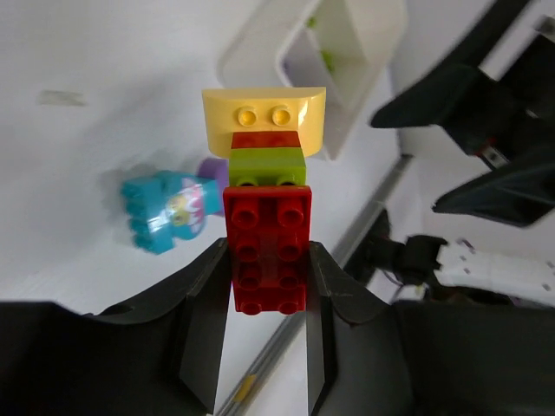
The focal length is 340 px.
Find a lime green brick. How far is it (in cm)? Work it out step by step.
Pixel: (258, 166)
Endpoints: (229, 167), (304, 166)
Size in the image = √((304 - 229)² + (167 - 166)²) = 75 px
True size ≈ 3.0 cm
Depth = focal length · true size / size in the image = 340 · 3.0 / 75 = 13.6 cm
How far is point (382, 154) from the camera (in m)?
0.70
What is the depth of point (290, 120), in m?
0.16
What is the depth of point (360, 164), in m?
0.62
